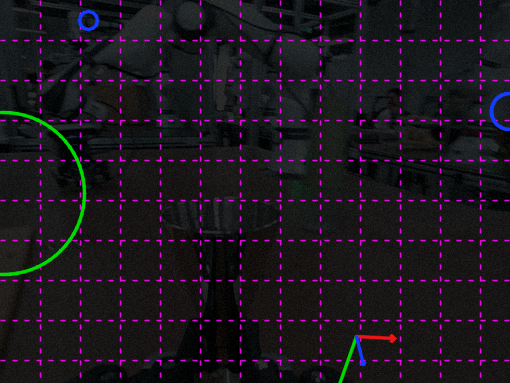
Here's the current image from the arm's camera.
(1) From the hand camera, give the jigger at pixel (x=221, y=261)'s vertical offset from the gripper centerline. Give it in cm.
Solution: up: 4.8 cm
